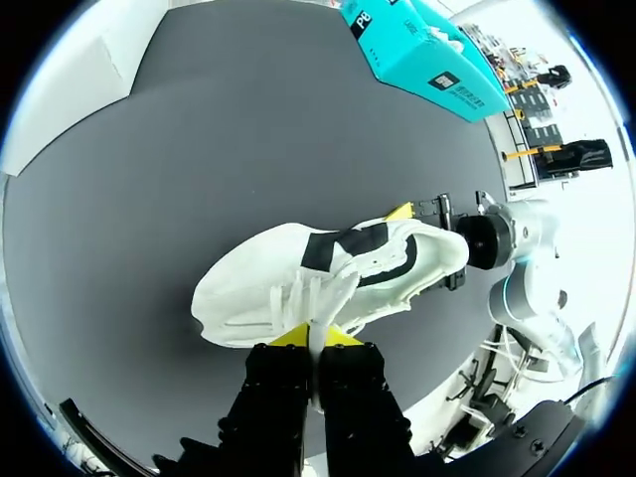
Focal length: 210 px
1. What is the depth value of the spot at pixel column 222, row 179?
Roughly 20.8cm from the viewpoint.
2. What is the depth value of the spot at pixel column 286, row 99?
Roughly 23.1cm from the viewpoint.
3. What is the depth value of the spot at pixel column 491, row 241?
Roughly 18.2cm from the viewpoint.
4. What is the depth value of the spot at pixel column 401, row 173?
Roughly 30.0cm from the viewpoint.
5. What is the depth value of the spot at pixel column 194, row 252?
Roughly 19.9cm from the viewpoint.
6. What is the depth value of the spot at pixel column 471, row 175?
Roughly 39.7cm from the viewpoint.
